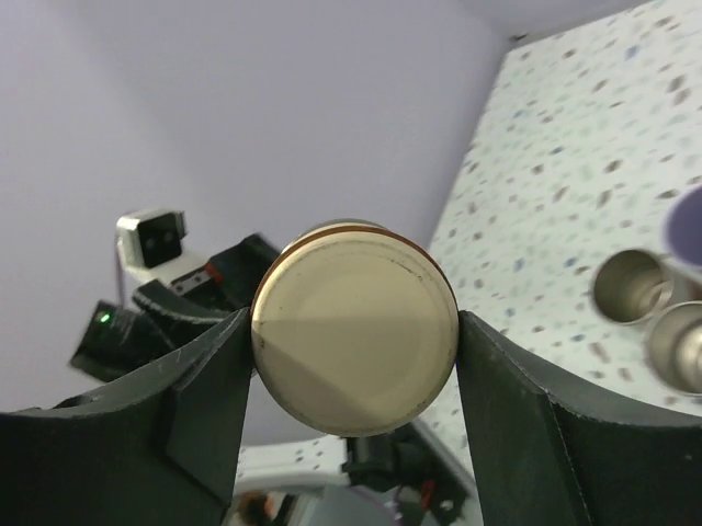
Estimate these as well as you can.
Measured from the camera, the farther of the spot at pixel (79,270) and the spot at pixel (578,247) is the spot at pixel (79,270).
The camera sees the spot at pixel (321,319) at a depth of 5.0 inches.
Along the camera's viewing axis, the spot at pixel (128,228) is 13.3 inches out.
